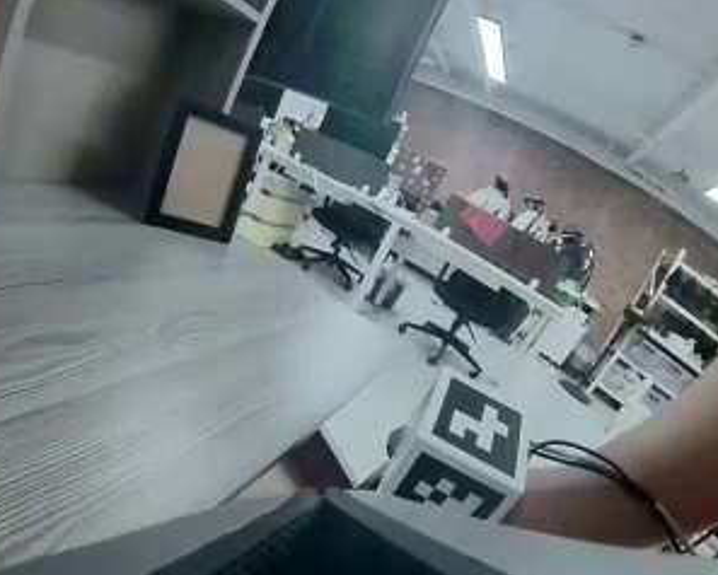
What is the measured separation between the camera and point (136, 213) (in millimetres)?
400

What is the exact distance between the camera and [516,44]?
10.857 ft

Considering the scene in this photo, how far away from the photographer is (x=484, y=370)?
9.499ft

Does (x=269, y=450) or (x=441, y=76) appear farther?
(x=441, y=76)

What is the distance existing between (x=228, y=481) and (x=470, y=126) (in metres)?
5.078

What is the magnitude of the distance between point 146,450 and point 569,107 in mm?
5137

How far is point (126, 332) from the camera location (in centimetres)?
21.0

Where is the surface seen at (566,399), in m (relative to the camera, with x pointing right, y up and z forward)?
(2.081, -1.081, 3.334)

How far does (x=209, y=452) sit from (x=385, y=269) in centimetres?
297.6

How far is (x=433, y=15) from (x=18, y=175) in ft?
2.894

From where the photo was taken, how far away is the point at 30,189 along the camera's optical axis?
31.6 centimetres

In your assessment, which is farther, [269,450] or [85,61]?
[85,61]

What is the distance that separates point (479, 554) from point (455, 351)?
3026 mm

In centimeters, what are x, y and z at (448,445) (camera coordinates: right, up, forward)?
(4.6, -7.8, 17.2)

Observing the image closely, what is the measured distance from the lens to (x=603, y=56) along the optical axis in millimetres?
2702

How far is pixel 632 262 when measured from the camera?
3.963 m

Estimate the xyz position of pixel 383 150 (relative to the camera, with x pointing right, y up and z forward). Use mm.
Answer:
(177, 939, 2445)

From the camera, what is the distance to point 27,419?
11.9 cm

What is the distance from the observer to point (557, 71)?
11.059 ft

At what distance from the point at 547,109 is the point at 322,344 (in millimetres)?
5046

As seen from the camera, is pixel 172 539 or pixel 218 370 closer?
pixel 172 539

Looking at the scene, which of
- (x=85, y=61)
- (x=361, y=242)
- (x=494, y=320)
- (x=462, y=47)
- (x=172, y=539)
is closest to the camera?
(x=172, y=539)

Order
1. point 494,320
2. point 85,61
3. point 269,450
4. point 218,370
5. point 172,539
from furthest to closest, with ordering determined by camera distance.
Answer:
point 494,320, point 85,61, point 218,370, point 269,450, point 172,539
